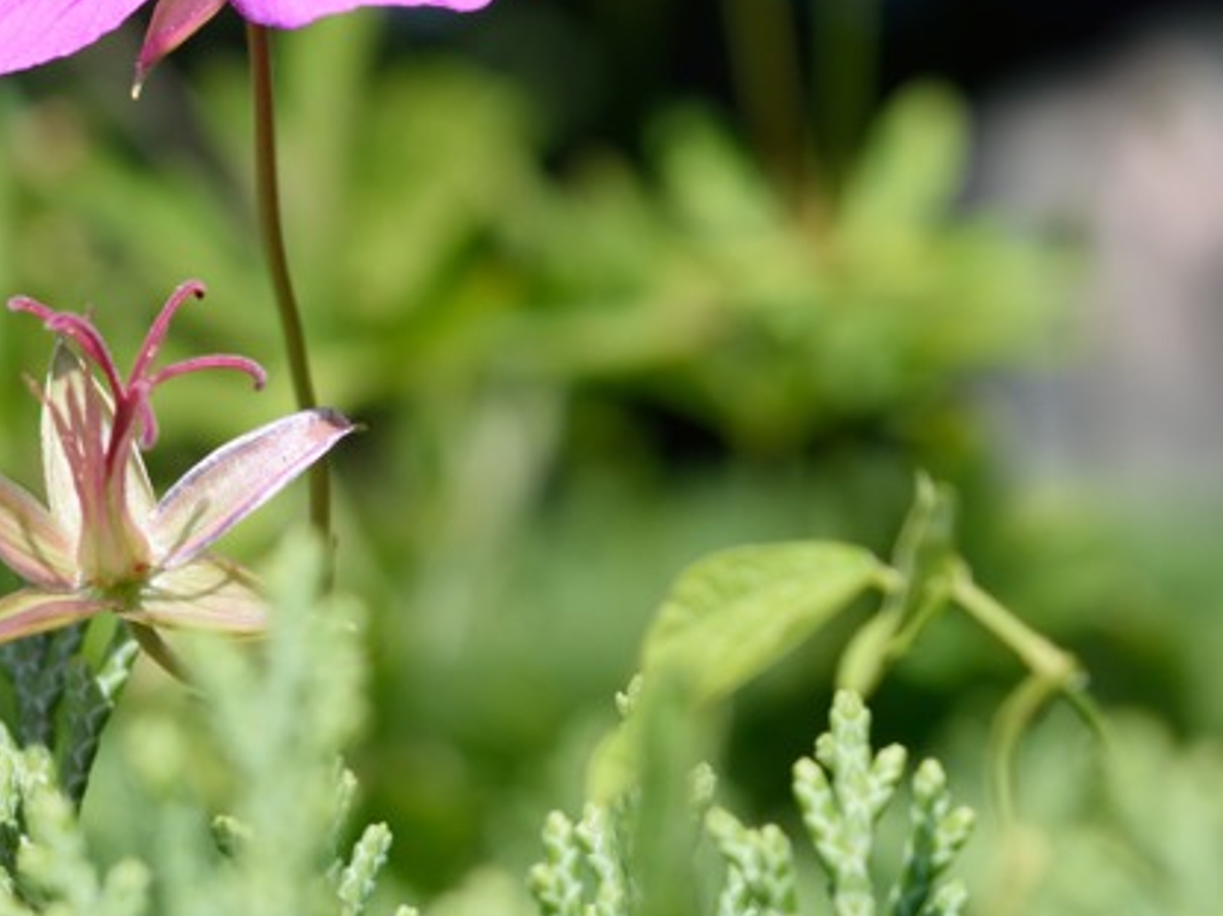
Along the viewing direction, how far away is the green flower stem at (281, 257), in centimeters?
It's roughly 15.7 cm from the lens.
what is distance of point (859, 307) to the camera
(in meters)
Somewhere near 0.300 m.
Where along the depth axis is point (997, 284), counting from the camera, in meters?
Maybe 0.304 m.
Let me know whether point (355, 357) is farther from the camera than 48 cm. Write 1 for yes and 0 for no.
0
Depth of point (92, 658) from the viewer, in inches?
That's 6.4 in.
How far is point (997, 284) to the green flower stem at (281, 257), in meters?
0.151 m
